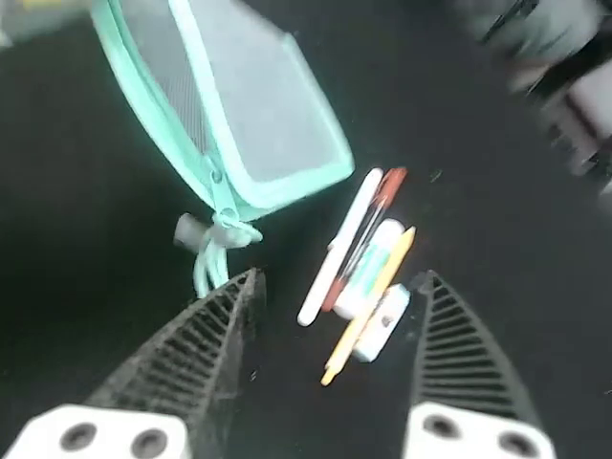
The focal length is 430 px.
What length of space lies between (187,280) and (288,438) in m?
0.13

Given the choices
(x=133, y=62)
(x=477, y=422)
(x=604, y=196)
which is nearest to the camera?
(x=477, y=422)

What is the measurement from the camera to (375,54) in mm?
432

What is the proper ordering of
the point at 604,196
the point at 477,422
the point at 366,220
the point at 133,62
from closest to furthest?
the point at 477,422
the point at 133,62
the point at 366,220
the point at 604,196

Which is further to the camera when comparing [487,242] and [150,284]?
[487,242]

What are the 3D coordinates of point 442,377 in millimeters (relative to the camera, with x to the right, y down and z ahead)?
(29, 31, 89)

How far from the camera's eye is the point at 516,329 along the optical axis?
1.284 ft

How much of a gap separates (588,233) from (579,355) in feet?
0.43

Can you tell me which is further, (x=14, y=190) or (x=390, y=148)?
(x=390, y=148)

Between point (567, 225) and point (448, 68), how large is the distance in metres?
0.21

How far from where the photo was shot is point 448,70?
461 mm

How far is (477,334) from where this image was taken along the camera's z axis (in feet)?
0.33

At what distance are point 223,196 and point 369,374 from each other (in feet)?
0.63

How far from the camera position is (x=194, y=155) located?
8.61 inches

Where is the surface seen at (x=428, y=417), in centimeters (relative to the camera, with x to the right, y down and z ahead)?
(2.3, 3.5, 7.8)

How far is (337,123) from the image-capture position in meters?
0.39

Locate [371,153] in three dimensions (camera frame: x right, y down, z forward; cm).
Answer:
(6.4, -6.4, 39.3)

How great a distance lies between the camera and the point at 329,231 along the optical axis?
354mm

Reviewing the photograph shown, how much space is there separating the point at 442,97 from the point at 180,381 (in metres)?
0.43

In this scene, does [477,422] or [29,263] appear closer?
[477,422]

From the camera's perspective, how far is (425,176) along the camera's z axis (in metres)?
0.41

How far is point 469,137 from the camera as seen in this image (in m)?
0.44

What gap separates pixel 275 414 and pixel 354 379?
2.54 inches
